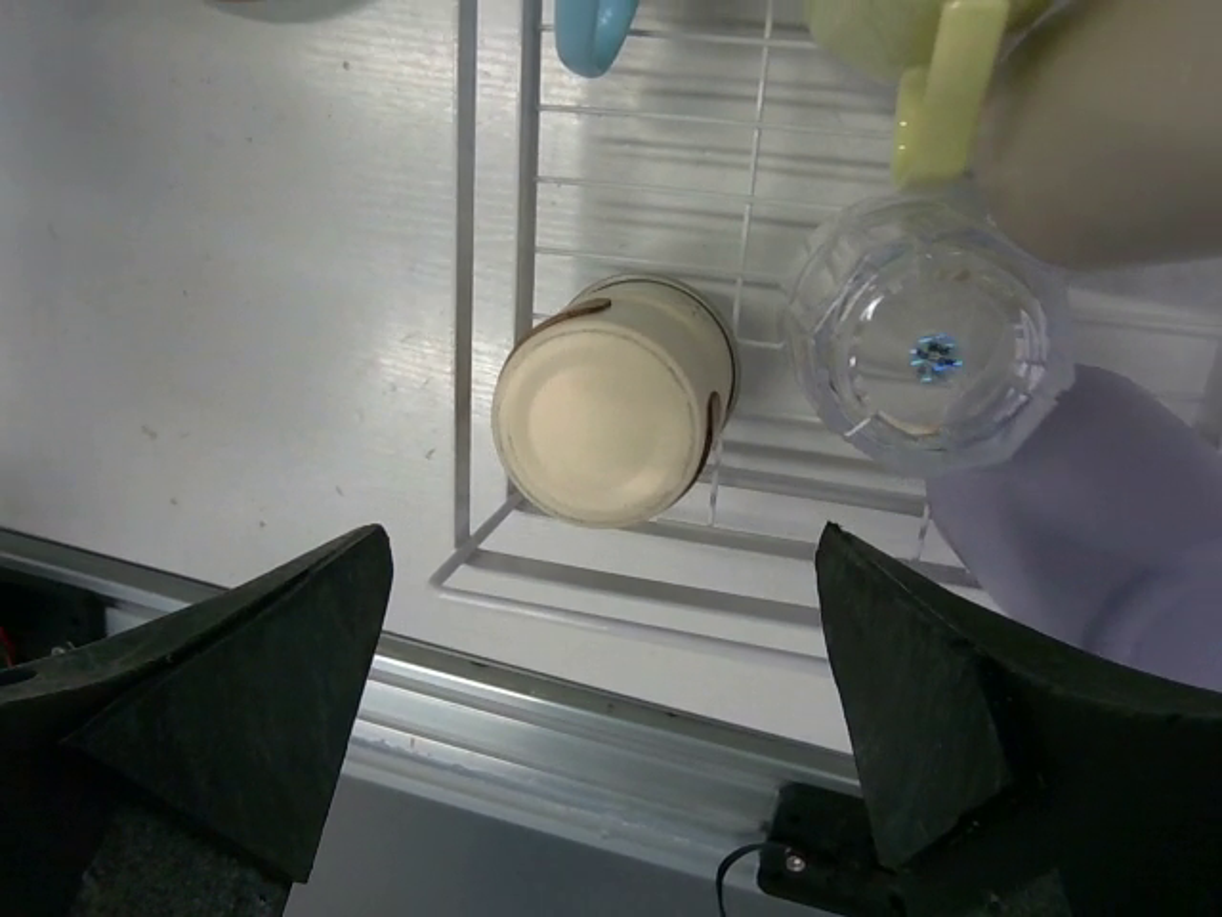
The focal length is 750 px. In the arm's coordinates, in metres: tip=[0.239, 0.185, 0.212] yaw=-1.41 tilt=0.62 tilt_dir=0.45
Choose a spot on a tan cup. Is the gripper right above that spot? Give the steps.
Tan cup: at (611, 402)
Going straight down, the gripper lands at: (660, 451)
Gap right in the picture ≈ -0.014 m
Gap up in the picture ≈ 0.014 m
Picture right, in the arm's axes = (cos(yaw), sin(yaw)) = (cos(-1.41), sin(-1.41)) = (0.160, -0.987)
Picture up, in the arm's axes = (-sin(yaw), cos(yaw)) = (0.987, 0.160)
Move = gap right × picture right + gap up × picture up = -0.014 × (0.160, -0.987) + 0.014 × (0.987, 0.160) = (0.012, 0.016) m
Goal = tip + move = (0.239, 0.185) + (0.012, 0.016) = (0.251, 0.201) m
Distance to move = √(0.012² + 0.016²) = 0.02000 m
Lined up (within 0.02 m)? 0.02000 ≥ 0.02, so no
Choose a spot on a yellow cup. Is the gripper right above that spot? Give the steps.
Yellow cup: at (946, 86)
Going straight down, the gripper lands at: (660, 451)
Gap right in the picture ≈ 0.070 m
Gap up in the picture ≈ 0.097 m
Picture right, in the arm's axes = (cos(yaw), sin(yaw)) = (cos(-1.41), sin(-1.41)) = (0.160, -0.987)
Picture up, in the arm's axes = (-sin(yaw), cos(yaw)) = (0.987, 0.160)
Move = gap right × picture right + gap up × picture up = 0.070 × (0.160, -0.987) + 0.097 × (0.987, 0.160) = (0.107, -0.054) m
Goal = tip + move = (0.239, 0.185) + (0.107, -0.054) = (0.346, 0.131) m
Distance to move = √(0.107² + (-0.054)²) = 0.120 m
Lined up (within 0.02 m)? 0.120 ≥ 0.02, so no
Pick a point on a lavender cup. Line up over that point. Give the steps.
Lavender cup: at (1070, 526)
Going straight down, the gripper lands at: (660, 451)
Gap right in the picture ≈ 0.103 m
Gap up in the picture ≈ -0.007 m
Picture right, in the arm's axes = (cos(yaw), sin(yaw)) = (cos(-1.41), sin(-1.41)) = (0.160, -0.987)
Picture up, in the arm's axes = (-sin(yaw), cos(yaw)) = (0.987, 0.160)
Move = gap right × picture right + gap up × picture up = 0.103 × (0.160, -0.987) + (-0.007) × (0.987, 0.160) = (0.010, -0.103) m
Goal = tip + move = (0.239, 0.185) + (0.010, -0.103) = (0.249, 0.082) m
Distance to move = √(0.010² + (-0.103)²) = 0.103 m
Lined up before the move (within 0.02 m)? 0.103 ≥ 0.02, so no
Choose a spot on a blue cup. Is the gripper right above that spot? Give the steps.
Blue cup: at (596, 29)
Going straight down, the gripper lands at: (660, 451)
Gap right in the picture ≈ -0.028 m
Gap up in the picture ≈ 0.121 m
Picture right, in the arm's axes = (cos(yaw), sin(yaw)) = (cos(-1.41), sin(-1.41)) = (0.160, -0.987)
Picture up, in the arm's axes = (-sin(yaw), cos(yaw)) = (0.987, 0.160)
Move = gap right × picture right + gap up × picture up = -0.028 × (0.160, -0.987) + 0.121 × (0.987, 0.160) = (0.115, 0.047) m
Goal = tip + move = (0.239, 0.185) + (0.115, 0.047) = (0.354, 0.232) m
Distance to move = √(0.115² + 0.047²) = 0.124 m
Lined up (within 0.02 m)? 0.124 ≥ 0.02, so no
